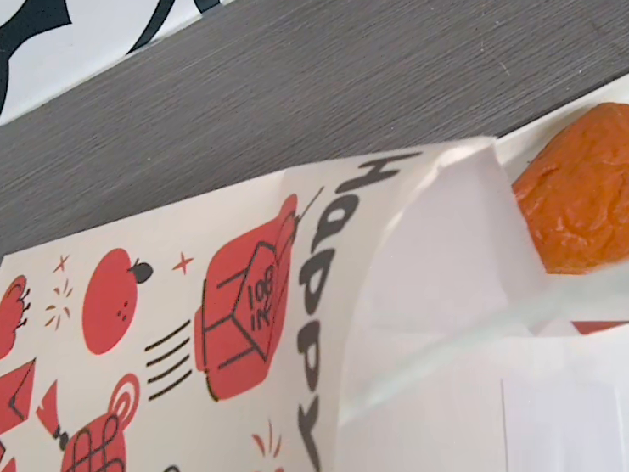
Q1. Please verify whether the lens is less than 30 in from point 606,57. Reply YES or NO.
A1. YES

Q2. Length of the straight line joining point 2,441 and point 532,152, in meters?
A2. 0.302 m

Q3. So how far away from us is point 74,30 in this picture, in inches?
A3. 19.1 in

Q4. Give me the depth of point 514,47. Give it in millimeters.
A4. 380 mm

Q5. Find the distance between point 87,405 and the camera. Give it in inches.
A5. 7.4 in

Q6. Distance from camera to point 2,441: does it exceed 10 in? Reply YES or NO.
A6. NO

